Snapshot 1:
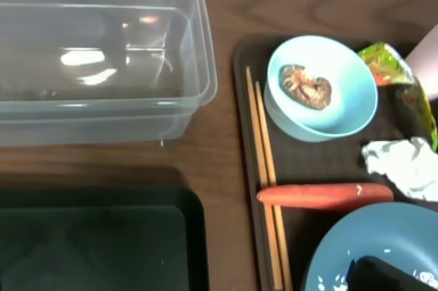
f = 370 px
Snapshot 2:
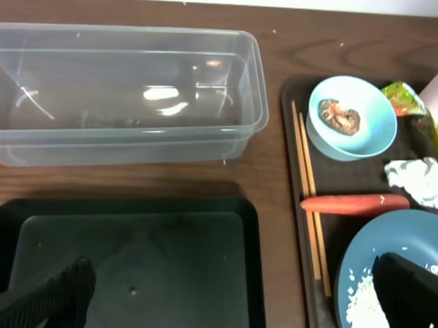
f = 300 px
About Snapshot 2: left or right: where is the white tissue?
right

